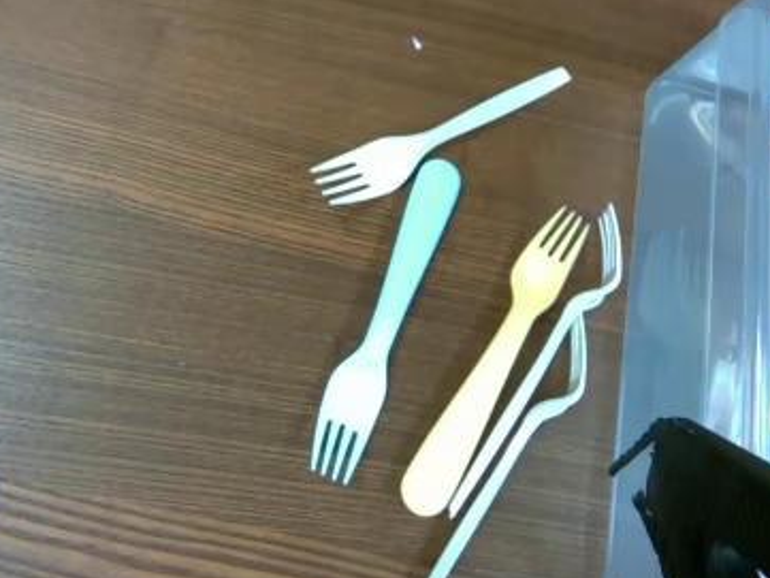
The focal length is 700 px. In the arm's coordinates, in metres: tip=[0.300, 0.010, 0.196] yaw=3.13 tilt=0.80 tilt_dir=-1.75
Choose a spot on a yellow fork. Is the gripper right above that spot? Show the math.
Yellow fork: pixel (547, 259)
Going straight down, the gripper lands at: (232, 445)
Gap right in the image ≈ 0.149 m
Gap up in the image ≈ 0.088 m
Image right, in the arm's axes = (cos(yaw), sin(yaw)) = (cos(3.13), sin(3.13)) = (-1.000, 0.012)
Image up, in the arm's axes = (-sin(yaw), cos(yaw)) = (-0.012, -1.000)
Move = gap right × image right + gap up × image up = 0.149 × (-1.000, 0.012) + 0.088 × (-0.012, -1.000) = (-0.150, -0.086) m
Target = tip + move = (0.300, 0.010) + (-0.150, -0.086) = (0.150, -0.076) m
Distance to move = √((-0.150)² + (-0.086)²) = 0.173 m
Lined up (within 0.02 m)? 0.173 ≥ 0.02, so no
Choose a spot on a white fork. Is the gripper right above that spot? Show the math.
White fork: pixel (361, 173)
Going straight down, the gripper lands at: (232, 445)
Gap right in the image ≈ 0.057 m
Gap up in the image ≈ 0.126 m
Image right, in the arm's axes = (cos(yaw), sin(yaw)) = (cos(3.13), sin(3.13)) = (-1.000, 0.012)
Image up, in the arm's axes = (-sin(yaw), cos(yaw)) = (-0.012, -1.000)
Move = gap right × image right + gap up × image up = 0.057 × (-1.000, 0.012) + 0.126 × (-0.012, -1.000) = (-0.059, -0.125) m
Target = tip + move = (0.300, 0.010) + (-0.059, -0.125) = (0.241, -0.115) m
Distance to move = √((-0.059)² + (-0.125)²) = 0.138 m
Lined up (within 0.02 m)? 0.138 ≥ 0.02, so no
